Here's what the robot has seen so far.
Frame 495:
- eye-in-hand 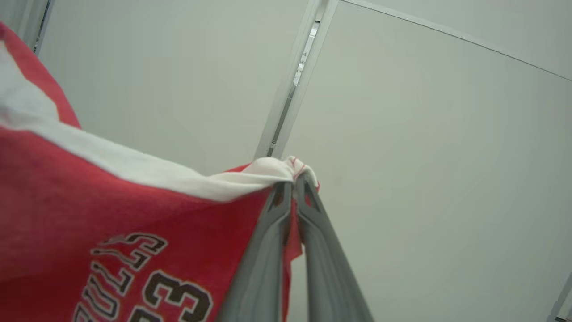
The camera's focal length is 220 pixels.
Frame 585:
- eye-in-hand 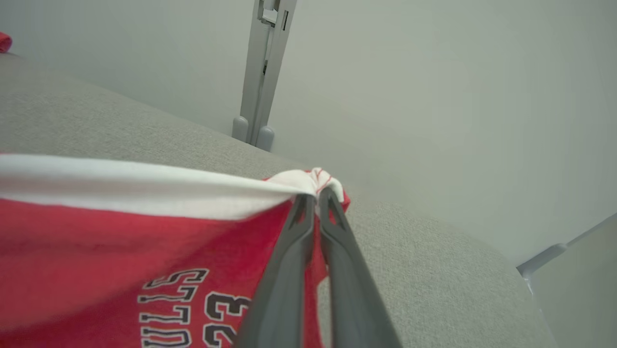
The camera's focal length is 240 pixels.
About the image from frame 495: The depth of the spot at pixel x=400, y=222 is twenty-six inches.
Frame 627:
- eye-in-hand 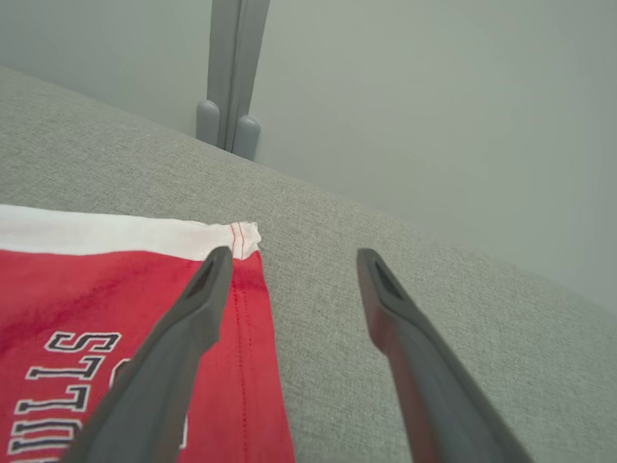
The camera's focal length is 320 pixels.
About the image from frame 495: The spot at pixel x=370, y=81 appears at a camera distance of twenty-six inches.
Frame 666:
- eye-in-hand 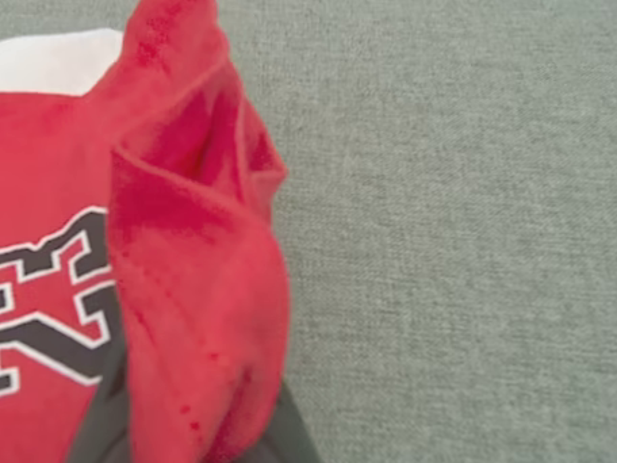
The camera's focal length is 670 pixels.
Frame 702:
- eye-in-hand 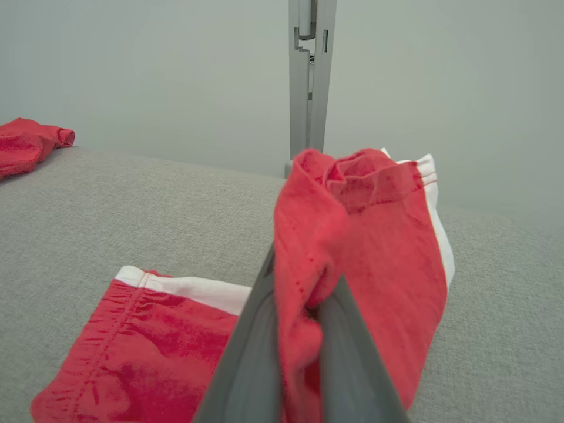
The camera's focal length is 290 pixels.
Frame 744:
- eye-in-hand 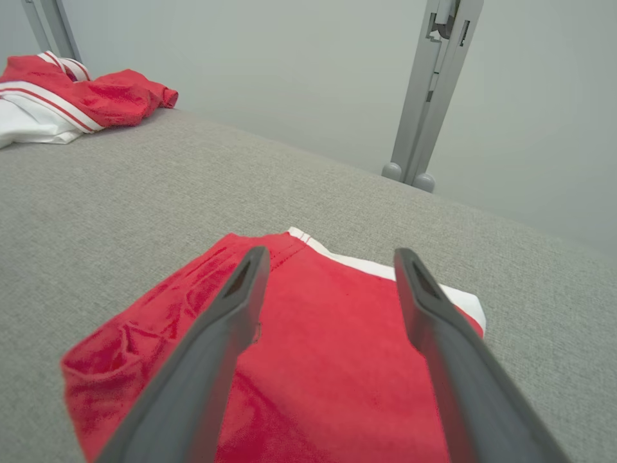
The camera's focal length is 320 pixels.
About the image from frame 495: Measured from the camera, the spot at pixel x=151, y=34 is thirty inches away.
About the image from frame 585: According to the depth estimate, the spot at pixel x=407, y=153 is twenty-three inches from the camera.
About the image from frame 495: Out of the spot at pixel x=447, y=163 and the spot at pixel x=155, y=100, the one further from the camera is the spot at pixel x=155, y=100.
